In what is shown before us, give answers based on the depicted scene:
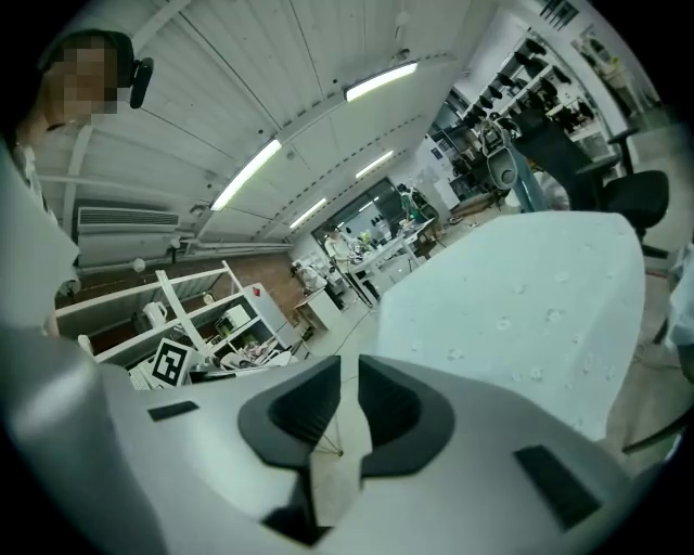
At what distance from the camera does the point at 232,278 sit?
6.960 feet

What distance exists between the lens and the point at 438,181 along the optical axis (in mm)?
4418

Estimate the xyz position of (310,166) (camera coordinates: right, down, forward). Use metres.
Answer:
(-0.745, -2.228, 2.931)

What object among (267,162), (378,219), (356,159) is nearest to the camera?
(267,162)

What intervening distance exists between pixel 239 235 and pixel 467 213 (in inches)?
228.79

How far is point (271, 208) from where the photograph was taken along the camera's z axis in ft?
11.23

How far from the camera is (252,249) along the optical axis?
11.889ft

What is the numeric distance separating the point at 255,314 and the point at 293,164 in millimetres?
2658

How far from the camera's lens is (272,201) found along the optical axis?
10.474ft

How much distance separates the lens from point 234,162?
5.519ft

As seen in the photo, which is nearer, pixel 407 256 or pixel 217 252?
pixel 407 256

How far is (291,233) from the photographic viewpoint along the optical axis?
4.66m

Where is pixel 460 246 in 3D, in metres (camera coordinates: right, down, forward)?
(0.423, -0.106, 0.532)

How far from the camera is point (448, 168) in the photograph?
431.4 centimetres

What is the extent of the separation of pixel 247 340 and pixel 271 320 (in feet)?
1.54

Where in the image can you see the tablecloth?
(521, 304)

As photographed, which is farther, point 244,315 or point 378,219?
point 378,219

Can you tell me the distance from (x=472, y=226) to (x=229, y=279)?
5.01m
